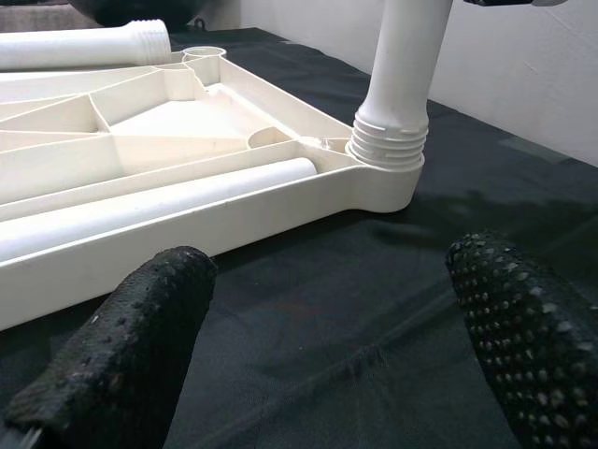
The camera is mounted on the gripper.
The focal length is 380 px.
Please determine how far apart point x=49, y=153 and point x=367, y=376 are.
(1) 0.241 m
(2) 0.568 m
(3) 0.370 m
1
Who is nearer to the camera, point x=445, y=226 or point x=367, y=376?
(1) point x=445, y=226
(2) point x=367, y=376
2
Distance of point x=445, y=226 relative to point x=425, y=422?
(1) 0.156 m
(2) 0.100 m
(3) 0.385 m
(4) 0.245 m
1
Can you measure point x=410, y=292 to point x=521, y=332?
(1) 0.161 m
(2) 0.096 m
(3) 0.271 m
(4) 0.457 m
1
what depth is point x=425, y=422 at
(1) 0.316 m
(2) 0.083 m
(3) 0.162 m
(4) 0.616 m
3
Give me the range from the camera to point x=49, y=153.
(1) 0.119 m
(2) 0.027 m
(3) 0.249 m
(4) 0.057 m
3
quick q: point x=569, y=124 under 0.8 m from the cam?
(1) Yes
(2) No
1
